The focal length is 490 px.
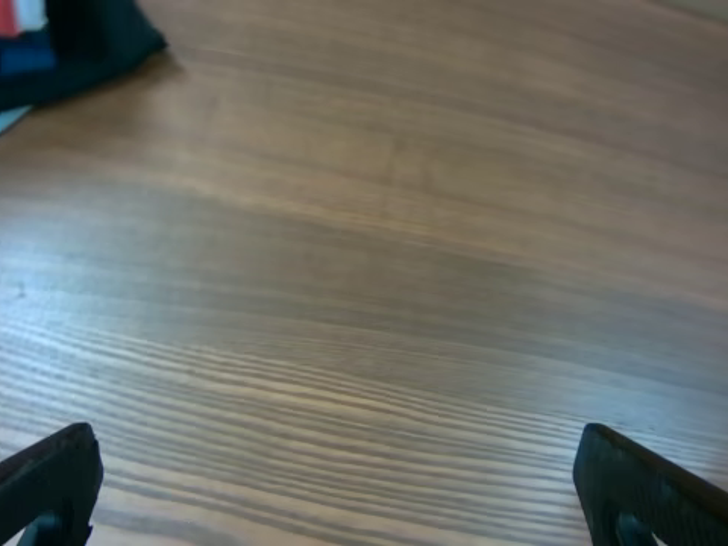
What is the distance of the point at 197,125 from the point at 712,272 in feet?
1.648

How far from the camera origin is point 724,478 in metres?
0.423

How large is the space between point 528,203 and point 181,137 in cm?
31.6

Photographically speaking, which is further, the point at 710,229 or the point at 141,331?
the point at 710,229

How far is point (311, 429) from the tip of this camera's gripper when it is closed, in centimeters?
27.5

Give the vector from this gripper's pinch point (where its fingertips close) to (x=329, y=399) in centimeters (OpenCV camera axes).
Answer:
(-2.0, 6.0, 27.1)

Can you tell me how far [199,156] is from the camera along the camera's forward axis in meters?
0.403

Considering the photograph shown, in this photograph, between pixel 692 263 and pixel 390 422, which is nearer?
pixel 390 422

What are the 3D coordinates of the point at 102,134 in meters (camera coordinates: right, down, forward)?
(-0.213, -0.113, 0.390)

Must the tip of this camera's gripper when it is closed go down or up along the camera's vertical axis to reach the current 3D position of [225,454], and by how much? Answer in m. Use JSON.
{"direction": "down", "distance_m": 0.092}

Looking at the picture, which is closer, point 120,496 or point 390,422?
point 120,496

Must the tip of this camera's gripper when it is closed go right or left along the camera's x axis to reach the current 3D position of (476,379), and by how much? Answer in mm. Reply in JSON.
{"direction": "right", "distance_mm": 95}

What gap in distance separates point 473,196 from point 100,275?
319 mm

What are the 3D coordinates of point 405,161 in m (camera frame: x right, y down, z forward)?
(0.037, -0.101, 0.449)

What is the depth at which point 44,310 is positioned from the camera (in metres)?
0.338

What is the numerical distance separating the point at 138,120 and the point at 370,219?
0.210m

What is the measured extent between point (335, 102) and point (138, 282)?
0.236m

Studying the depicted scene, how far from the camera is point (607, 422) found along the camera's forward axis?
414mm

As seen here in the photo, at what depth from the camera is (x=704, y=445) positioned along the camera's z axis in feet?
1.405

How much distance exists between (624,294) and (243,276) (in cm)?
34.1

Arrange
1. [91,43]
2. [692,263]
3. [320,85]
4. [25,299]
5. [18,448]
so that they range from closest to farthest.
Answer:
[18,448], [25,299], [91,43], [320,85], [692,263]

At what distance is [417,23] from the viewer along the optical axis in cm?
50.6

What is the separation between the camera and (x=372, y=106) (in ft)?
1.508

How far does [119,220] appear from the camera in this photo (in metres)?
0.371

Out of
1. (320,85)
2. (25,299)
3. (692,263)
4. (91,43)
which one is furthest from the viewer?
(692,263)

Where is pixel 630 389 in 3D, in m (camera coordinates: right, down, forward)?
(0.227, 0.099, 0.429)

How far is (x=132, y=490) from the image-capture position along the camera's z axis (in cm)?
31.7
